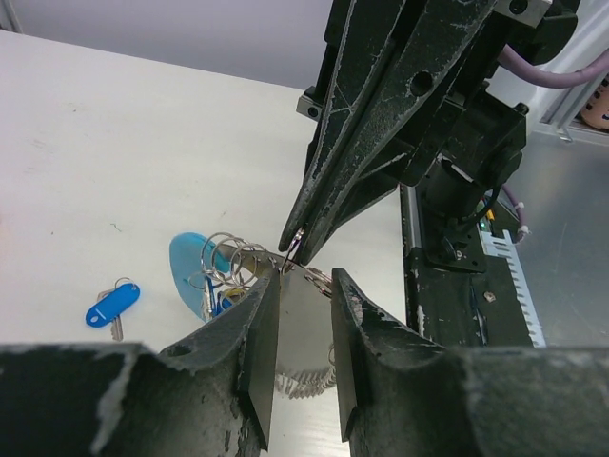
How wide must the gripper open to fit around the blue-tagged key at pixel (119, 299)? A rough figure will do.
Looks like 2 centimeters.
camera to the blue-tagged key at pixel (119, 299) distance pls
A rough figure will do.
The camera is 32 centimeters from the blue-tagged key at pixel (119, 299).
